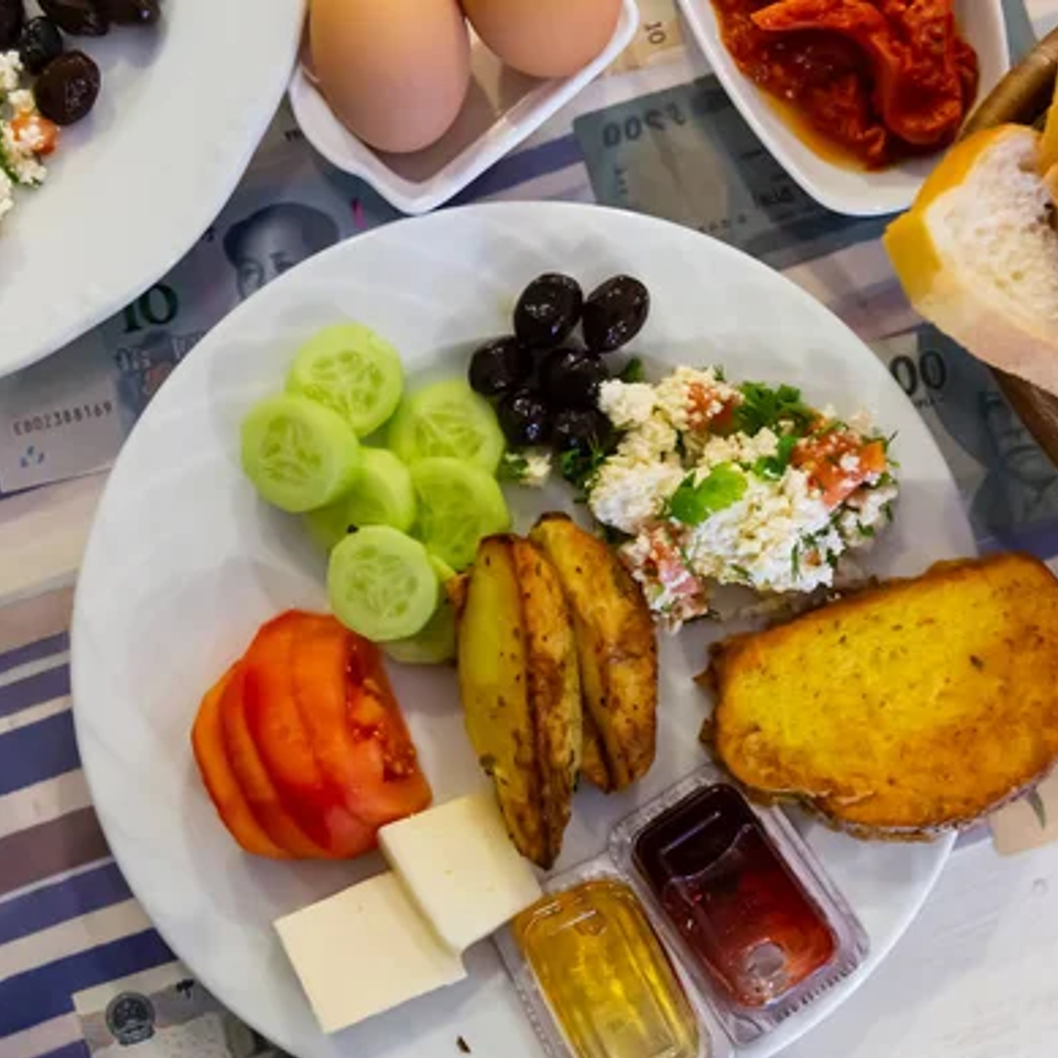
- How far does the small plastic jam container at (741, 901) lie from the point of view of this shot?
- 53.8 cm.
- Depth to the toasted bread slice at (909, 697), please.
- 53.9 cm.
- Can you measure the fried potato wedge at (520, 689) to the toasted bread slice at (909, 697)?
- 11.1 cm.
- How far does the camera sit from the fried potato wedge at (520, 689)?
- 50.1 cm.
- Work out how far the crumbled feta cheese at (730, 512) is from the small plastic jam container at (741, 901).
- 10.8 cm.
